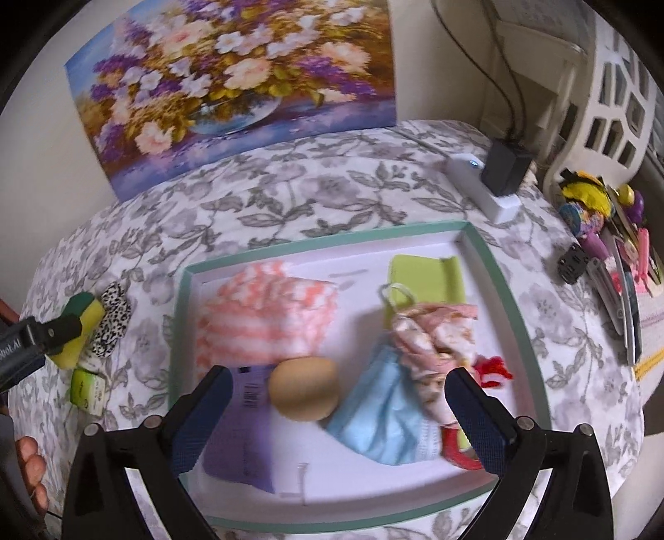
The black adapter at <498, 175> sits 225 mm from the camera.
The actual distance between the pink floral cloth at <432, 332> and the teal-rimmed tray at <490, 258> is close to 114 mm.
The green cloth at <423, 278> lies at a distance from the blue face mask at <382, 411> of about 126 mm.
